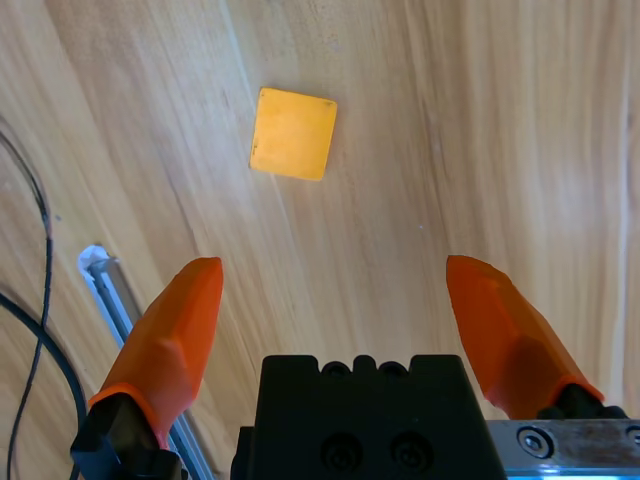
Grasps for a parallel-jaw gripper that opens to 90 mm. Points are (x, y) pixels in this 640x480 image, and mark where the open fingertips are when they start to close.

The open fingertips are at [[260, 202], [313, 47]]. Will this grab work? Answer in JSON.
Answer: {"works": true}

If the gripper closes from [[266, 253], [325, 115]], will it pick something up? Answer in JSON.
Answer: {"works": false, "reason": "finger_hits_object"}

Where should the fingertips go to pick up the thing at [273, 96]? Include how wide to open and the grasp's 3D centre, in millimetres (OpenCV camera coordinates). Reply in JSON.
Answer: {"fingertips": [[239, 121], [346, 142]], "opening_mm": 61, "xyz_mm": [-15, -66, 222]}

